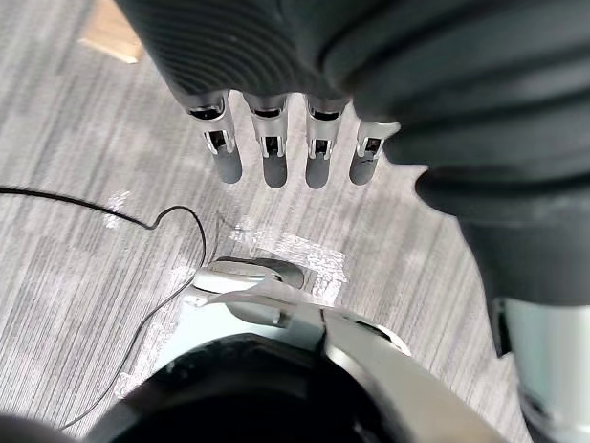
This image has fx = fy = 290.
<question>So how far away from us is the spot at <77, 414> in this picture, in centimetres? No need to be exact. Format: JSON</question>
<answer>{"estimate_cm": 59}</answer>
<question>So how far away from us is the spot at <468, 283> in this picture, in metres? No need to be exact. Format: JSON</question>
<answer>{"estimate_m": 0.65}</answer>
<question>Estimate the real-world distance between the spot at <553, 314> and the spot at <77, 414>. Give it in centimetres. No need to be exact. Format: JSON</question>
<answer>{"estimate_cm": 81}</answer>
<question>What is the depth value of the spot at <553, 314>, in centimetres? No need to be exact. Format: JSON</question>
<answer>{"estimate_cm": 7}</answer>
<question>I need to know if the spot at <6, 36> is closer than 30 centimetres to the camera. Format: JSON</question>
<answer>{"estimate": false}</answer>
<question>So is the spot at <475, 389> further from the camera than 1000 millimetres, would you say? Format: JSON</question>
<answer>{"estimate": false}</answer>
